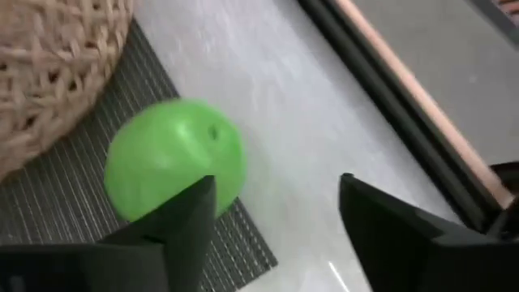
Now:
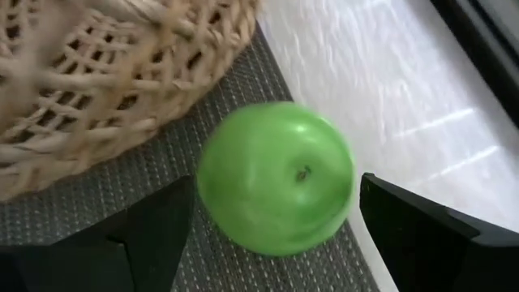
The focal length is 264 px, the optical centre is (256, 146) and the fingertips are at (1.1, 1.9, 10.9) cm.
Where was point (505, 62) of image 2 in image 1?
[354, 53]
